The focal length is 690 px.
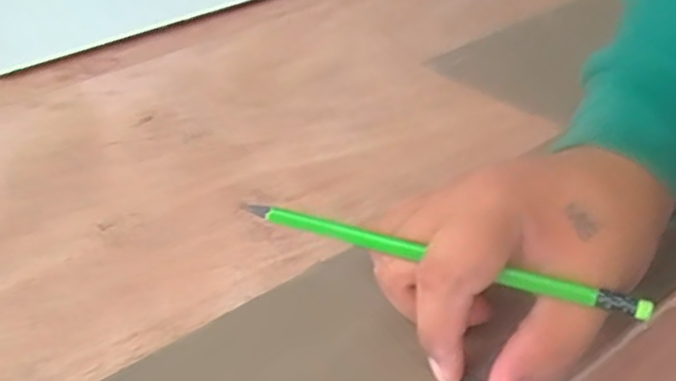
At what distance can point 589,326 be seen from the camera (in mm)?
260

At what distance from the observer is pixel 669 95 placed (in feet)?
0.977

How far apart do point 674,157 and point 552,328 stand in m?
0.093

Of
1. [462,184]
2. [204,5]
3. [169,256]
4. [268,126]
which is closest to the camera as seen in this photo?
[462,184]

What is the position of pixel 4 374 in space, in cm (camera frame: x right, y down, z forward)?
(-14.2, 7.8, 29.5)

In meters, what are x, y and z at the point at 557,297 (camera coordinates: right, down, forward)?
(0.083, 0.040, 0.262)

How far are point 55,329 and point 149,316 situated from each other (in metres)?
0.043

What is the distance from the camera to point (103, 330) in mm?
313

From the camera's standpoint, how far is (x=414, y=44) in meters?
0.547

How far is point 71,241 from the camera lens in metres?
0.367

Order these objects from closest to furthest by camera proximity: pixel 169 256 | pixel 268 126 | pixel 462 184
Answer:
pixel 462 184 → pixel 169 256 → pixel 268 126

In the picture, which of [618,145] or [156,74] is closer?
[618,145]

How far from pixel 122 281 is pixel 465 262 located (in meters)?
0.174

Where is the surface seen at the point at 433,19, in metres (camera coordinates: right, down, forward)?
(0.081, -0.145, 0.588)

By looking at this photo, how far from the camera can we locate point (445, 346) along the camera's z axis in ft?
0.866

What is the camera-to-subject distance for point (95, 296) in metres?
0.333

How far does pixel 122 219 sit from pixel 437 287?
0.198m

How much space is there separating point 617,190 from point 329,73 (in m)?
0.271

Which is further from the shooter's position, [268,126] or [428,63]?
[428,63]

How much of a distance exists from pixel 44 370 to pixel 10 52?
0.977 ft

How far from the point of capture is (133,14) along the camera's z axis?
0.549 meters

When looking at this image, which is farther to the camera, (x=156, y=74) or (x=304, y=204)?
(x=156, y=74)

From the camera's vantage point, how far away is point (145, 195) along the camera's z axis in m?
0.397
